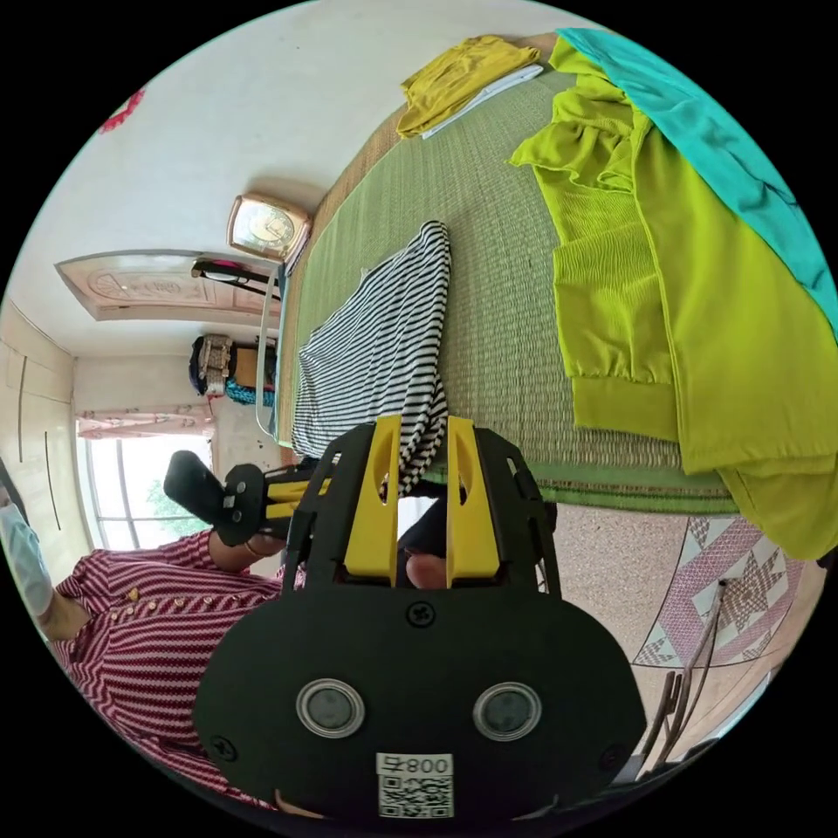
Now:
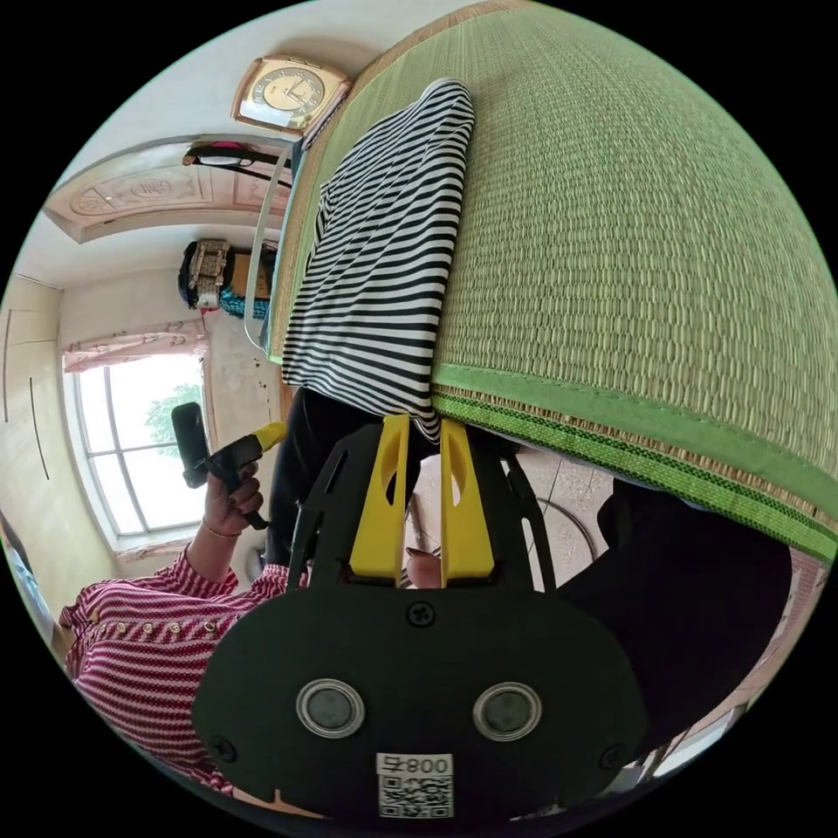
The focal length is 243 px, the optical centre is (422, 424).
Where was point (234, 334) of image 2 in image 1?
[238, 419]
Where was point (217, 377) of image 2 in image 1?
[224, 457]
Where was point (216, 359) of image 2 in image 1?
[223, 440]
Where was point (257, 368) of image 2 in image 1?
[260, 449]
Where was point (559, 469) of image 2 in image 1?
hidden
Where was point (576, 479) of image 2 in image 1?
hidden
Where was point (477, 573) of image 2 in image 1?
on the gripper
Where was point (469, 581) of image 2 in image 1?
on the gripper
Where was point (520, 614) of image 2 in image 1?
on the gripper
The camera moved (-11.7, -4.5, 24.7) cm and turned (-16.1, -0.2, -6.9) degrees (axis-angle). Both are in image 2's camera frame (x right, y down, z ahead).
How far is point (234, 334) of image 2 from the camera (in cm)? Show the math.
Same point in image 1: (238, 419)
Lens distortion: too large to triangulate
Estimated depth ≈ 189.8 cm
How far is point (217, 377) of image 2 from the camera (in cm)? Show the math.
Same point in image 1: (224, 457)
Lens distortion: too large to triangulate
Estimated depth ≈ 191.8 cm
